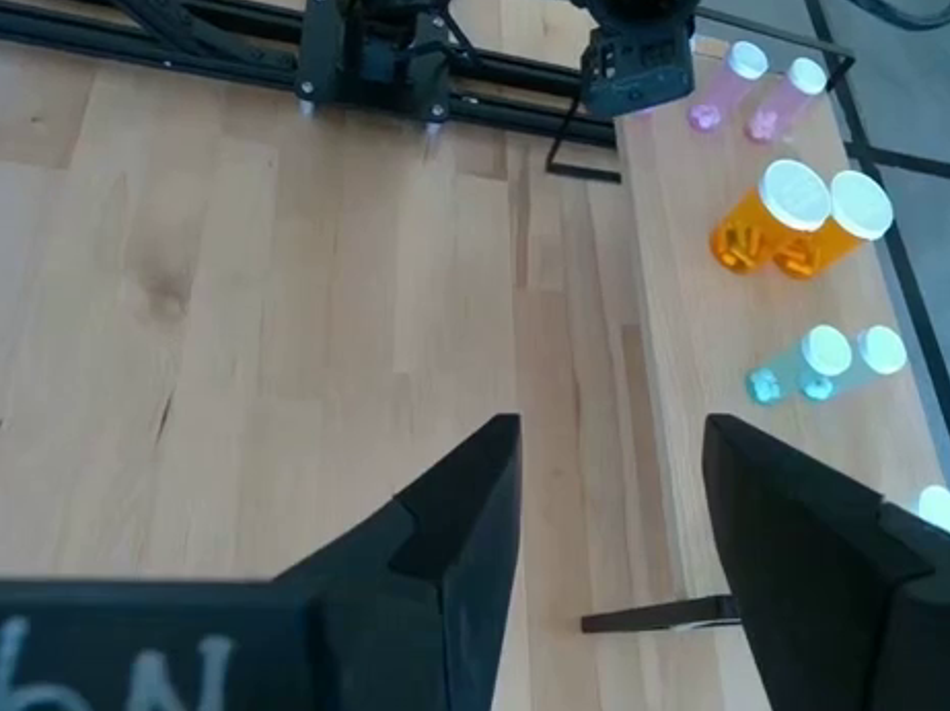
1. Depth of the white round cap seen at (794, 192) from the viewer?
39.1 cm
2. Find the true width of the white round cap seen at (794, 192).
4.6 cm
